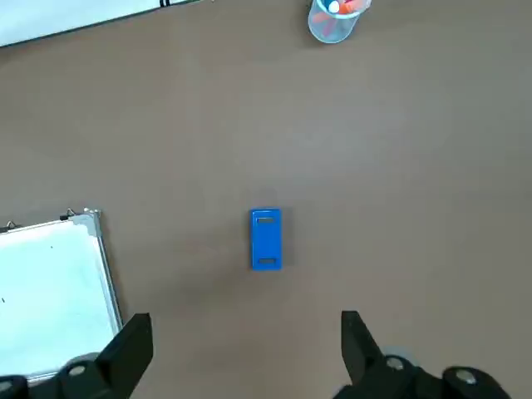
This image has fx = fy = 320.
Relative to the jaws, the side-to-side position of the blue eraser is 7 millimetres to the right.
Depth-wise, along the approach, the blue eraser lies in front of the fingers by 404 millimetres.
